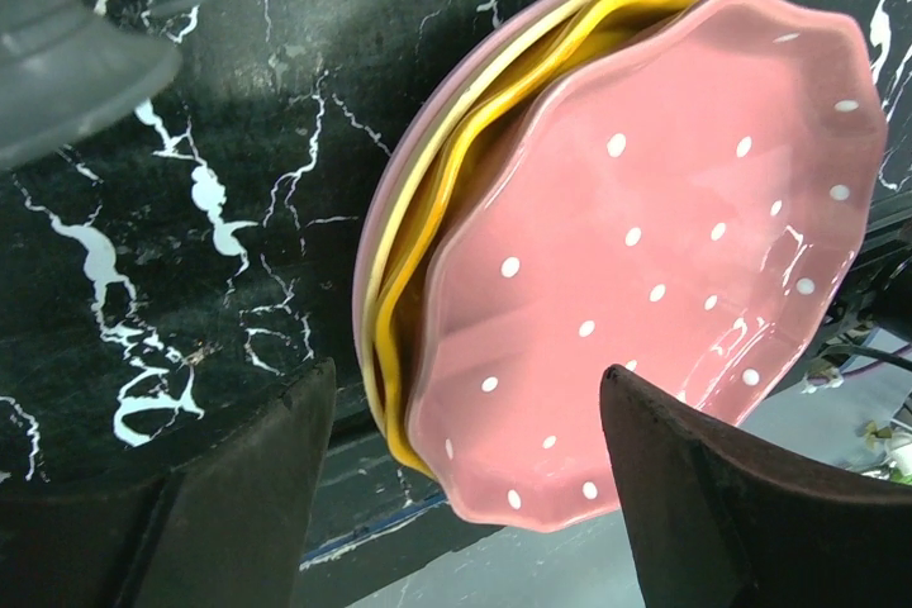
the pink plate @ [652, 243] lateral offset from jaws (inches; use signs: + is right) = 2.4
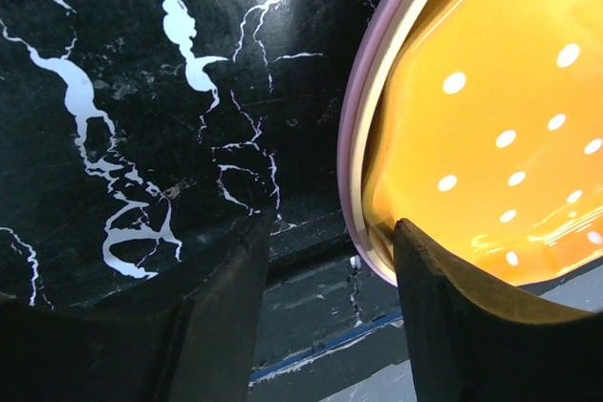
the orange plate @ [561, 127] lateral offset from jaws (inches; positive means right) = 3.5
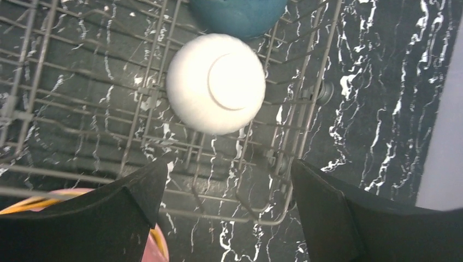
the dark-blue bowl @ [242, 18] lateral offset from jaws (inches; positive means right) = 0.6
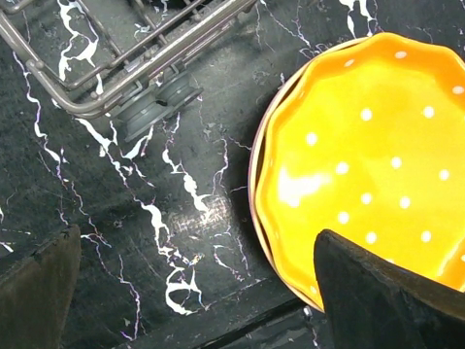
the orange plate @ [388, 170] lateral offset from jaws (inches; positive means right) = 5.3
